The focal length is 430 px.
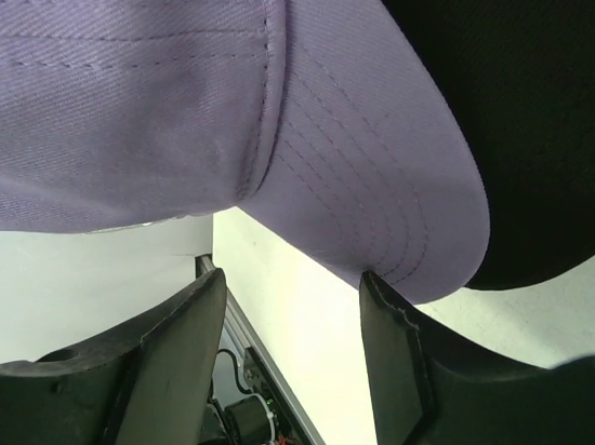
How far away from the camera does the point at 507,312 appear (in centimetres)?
23.2

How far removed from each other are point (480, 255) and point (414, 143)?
4.5 cm

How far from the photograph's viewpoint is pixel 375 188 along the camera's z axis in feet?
0.38

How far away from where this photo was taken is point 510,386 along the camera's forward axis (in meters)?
0.04

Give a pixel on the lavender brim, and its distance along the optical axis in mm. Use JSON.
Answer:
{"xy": [373, 184], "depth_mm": 116}

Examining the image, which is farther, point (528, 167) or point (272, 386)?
point (272, 386)

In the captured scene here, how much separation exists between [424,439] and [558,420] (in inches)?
1.37

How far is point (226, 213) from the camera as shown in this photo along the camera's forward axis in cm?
62.9

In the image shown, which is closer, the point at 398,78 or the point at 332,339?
the point at 398,78

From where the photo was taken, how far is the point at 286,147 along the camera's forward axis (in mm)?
113

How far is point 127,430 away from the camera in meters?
0.07

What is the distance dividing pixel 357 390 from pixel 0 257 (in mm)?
548

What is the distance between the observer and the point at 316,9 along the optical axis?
0.09 metres

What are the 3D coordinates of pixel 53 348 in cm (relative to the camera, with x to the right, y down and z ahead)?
(-42.2, 21.8, 73.3)

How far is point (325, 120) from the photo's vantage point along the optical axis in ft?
0.34

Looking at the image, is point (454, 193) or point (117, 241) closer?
point (454, 193)

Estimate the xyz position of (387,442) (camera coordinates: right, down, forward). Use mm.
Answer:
(21, 52, 97)

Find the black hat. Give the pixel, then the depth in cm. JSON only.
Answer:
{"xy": [549, 108], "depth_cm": 9.8}

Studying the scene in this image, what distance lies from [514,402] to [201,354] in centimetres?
9.1
